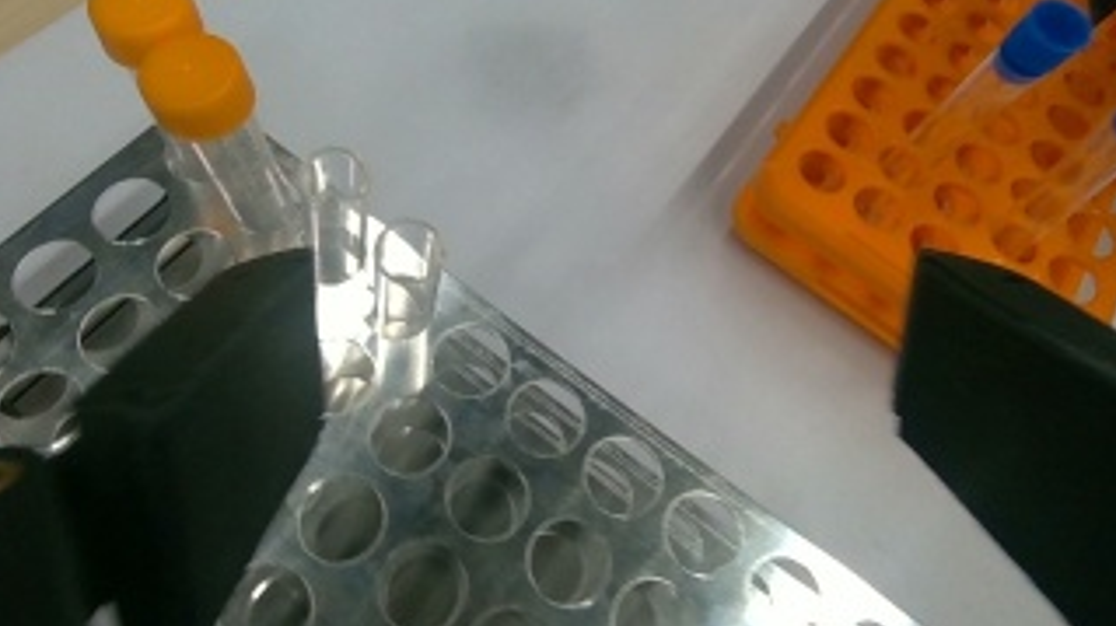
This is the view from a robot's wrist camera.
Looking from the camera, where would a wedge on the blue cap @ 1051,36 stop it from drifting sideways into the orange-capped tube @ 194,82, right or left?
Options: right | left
left
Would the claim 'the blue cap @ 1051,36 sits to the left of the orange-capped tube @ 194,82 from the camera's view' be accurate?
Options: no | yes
no
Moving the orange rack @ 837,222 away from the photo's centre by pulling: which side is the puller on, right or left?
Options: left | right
right
